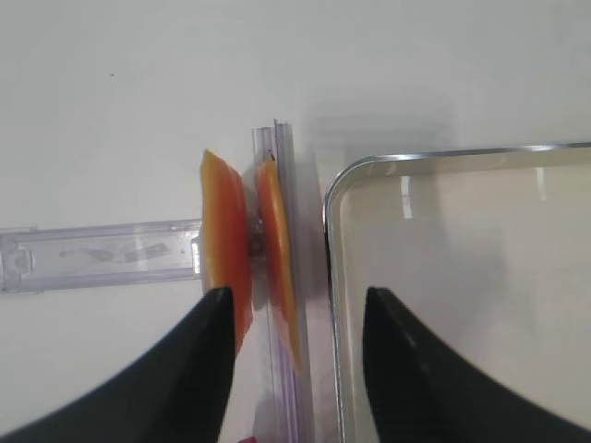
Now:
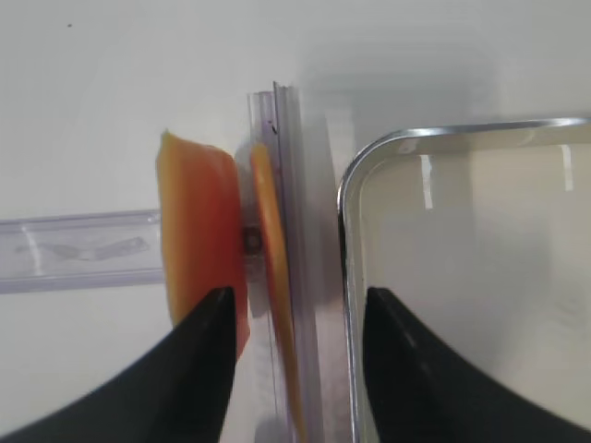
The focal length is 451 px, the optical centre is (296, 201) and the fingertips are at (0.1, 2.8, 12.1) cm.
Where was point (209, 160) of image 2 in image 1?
[230, 176]
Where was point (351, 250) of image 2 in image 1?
[334, 252]
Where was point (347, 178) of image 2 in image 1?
[330, 195]
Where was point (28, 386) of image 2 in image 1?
[62, 373]
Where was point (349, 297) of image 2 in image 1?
[333, 292]
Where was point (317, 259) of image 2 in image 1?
[306, 261]
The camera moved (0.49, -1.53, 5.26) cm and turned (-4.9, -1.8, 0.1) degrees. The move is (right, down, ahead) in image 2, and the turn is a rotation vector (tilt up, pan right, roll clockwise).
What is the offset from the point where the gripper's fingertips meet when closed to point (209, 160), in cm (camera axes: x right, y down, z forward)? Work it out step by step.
Same point in image 1: (230, 176)
Lens distortion: small
Without the rotation = (230, 176) rotated by (4.9, 1.8, -0.1) degrees = (244, 137)
Shift in x = 244 - 209 = 35 px
Pixels from centre = 244 - 296 = -52 px
Depth = (focal length · move right - pixels from centre · move ahead) / shift = (451 · 0.49 - (-52) · 5.26) / 35 = (220.99 - (-273.52)) / 35 = 494.51 / 35 = 14.1 cm
Right of the camera = (x - centre x) · depth / focal length = (209 - 296) · 14.1 / 451 = -2.7 cm
Down from the camera = (y - centre y) · depth / focal length = (160 - 201) · 14.1 / 451 = -1.3 cm
From the fingertips = (right, down, depth) - fingertips = (-2.7, -1.3, 14.1) - (0.1, 2.8, 12.1) = (-2.8, -4.1, 2.0) cm
Would closing now pinch that exact spot? no
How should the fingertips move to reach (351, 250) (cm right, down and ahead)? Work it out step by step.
Same point in image 1: (334, 252)
Lens distortion: small
Without the rotation = (334, 252) rotated by (4.9, 1.8, -0.1) degrees = (348, 213)
Shift in y = 213 - 250 = -37 px
Pixels from centre = 213 - 201 = 12 px
Depth = (focal length · move down - pixels from centre · move ahead) / shift = (451 · (-1.53) - 12 · 5.26) / (-37) = (-690.03 - 63.12) / (-37) = -753.15 / (-37) = 20.4 cm
Right of the camera = (x - centre x) · depth / focal length = (351 - 296) · 20.4 / 451 = 2.5 cm
Down from the camera = (y - centre y) · depth / focal length = (250 - 201) · 20.4 / 451 = 2.2 cm
From the fingertips = (right, down, depth) - fingertips = (2.5, 2.2, 20.4) - (0.1, 2.8, 12.1) = (2.4, -0.6, 8.3) cm
Would closing now pinch that exact spot? no
